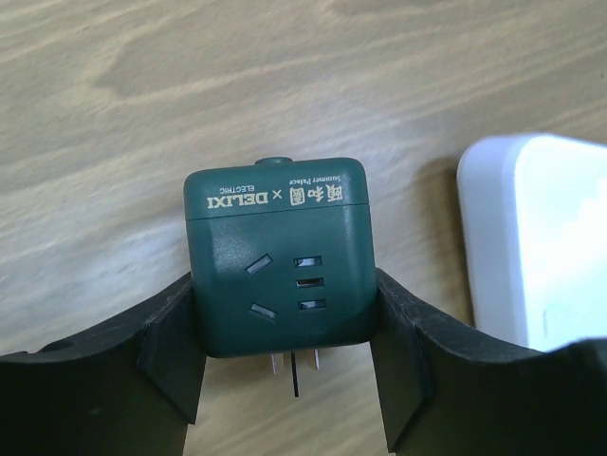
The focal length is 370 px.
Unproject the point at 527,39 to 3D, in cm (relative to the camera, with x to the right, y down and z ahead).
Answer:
(11.1, -9.7, 18.4)

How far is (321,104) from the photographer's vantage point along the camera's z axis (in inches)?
6.64

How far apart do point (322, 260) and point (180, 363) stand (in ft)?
0.165

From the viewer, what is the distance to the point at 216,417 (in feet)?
0.546

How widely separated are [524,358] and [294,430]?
0.155 metres

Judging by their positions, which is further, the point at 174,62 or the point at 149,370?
the point at 174,62

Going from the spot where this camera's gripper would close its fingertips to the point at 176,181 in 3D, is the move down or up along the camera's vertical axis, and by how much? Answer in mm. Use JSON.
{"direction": "up", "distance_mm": 38}

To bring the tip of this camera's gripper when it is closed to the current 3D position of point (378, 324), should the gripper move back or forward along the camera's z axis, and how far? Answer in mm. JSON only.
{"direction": "back", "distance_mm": 28}

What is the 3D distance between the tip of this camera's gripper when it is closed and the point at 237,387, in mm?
62

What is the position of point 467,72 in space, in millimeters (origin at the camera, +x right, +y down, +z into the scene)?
(78, -78, 179)

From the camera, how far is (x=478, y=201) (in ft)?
0.485

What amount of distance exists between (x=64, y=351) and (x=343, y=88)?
148mm

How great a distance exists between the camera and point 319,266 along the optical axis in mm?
109

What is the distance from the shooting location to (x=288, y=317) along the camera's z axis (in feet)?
0.360

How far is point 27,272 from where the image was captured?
152 mm

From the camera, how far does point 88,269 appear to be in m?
0.156

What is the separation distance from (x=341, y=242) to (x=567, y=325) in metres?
0.110

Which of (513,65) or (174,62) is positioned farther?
(513,65)

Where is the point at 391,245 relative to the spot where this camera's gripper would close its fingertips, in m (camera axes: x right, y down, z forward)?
(0.046, -0.010, 0.027)

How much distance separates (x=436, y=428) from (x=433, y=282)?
0.116 metres

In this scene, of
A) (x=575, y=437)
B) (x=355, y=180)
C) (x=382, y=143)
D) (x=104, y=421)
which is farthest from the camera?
(x=382, y=143)

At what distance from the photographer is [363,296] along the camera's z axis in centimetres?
11.2

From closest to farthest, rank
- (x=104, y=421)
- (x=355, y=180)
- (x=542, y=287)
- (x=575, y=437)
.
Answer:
(x=575, y=437) → (x=104, y=421) → (x=355, y=180) → (x=542, y=287)

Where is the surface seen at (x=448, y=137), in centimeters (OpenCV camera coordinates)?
(6.9, -4.6, 17.9)

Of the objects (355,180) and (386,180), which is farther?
(386,180)

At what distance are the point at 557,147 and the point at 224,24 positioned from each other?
143mm

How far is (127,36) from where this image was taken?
0.507 ft
